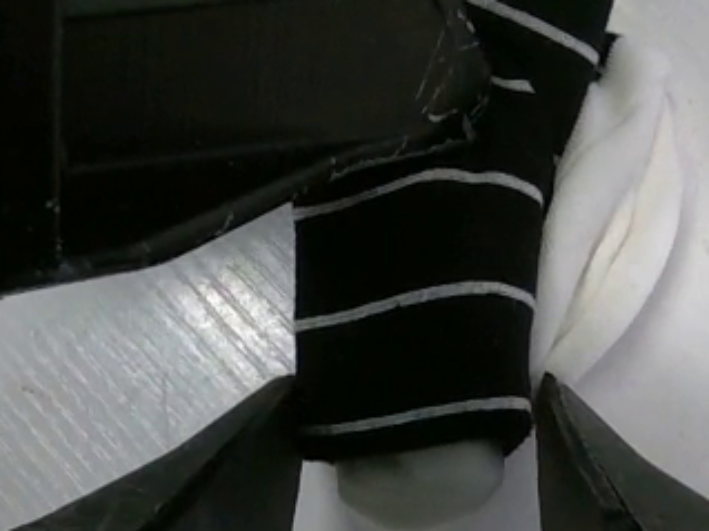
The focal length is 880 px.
<question>what is distance of the spot at (7, 492) to the camera
Report lengths in m.</question>
<answer>0.174</answer>
<question>what is distance of the spot at (574, 378) to the camera
Report lengths in m.</question>
<answer>0.148</answer>
<question>what is distance of the spot at (696, 241) to the camera
Report lengths in m.</question>
<answer>0.149</answer>
<question>what is distance of the spot at (570, 36) to the camera
Report lengths in m.</question>
<answer>0.132</answer>
<question>what is distance of the spot at (641, 281) to the camera
Report lengths in m.</question>
<answer>0.142</answer>
<question>what is distance of the spot at (674, 454) to the camera
Report lengths in m.</question>
<answer>0.150</answer>
<question>What's the camera's distance to the spot at (261, 349) (m)?</question>
<answer>0.164</answer>
